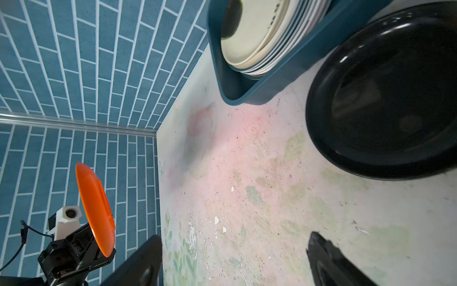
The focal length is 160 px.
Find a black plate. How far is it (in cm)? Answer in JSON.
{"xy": [381, 103], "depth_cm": 16.7}
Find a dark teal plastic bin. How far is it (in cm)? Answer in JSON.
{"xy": [348, 16], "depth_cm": 15.6}
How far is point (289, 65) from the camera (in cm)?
19.5
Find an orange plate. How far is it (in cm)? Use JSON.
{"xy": [94, 200], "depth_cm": 21.7}
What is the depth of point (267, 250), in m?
0.277
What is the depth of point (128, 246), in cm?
69.2
